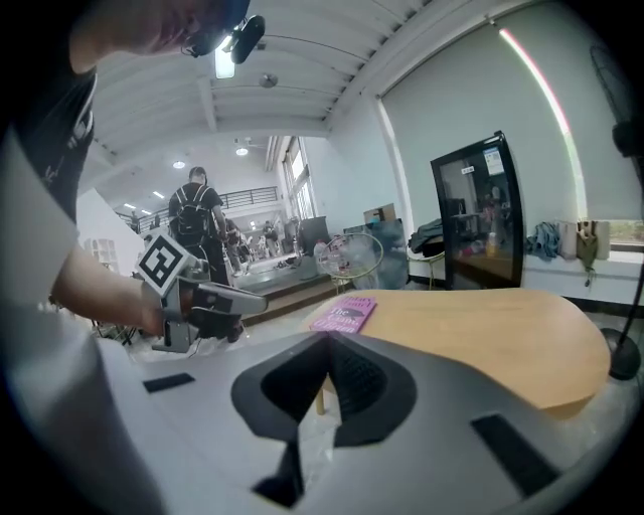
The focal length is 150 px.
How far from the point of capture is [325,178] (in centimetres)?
308.3

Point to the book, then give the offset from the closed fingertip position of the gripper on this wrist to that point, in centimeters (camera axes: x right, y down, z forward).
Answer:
(344, 315), offset (6.7, 16.4, 41.4)

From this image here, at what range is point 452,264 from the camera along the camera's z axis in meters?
0.66

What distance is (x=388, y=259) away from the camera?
62.64 inches

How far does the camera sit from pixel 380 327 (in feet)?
1.48

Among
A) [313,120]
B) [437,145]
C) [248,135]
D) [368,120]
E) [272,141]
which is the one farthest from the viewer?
[272,141]

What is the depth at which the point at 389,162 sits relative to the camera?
161.3 centimetres

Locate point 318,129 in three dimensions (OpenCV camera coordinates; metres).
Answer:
(-0.180, -2.343, 2.331)

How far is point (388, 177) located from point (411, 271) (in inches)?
47.53

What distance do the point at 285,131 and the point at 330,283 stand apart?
8.683ft

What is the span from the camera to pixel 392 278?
163.4 cm

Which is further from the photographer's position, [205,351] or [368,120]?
[368,120]

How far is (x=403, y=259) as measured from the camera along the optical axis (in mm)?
1703

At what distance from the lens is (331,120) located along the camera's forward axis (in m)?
2.21

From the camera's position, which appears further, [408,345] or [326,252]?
[326,252]

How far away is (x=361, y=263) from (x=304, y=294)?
0.84 metres

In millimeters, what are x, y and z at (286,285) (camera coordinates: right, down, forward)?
(-607, 438, 2127)

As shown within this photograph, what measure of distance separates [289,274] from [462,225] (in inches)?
89.11
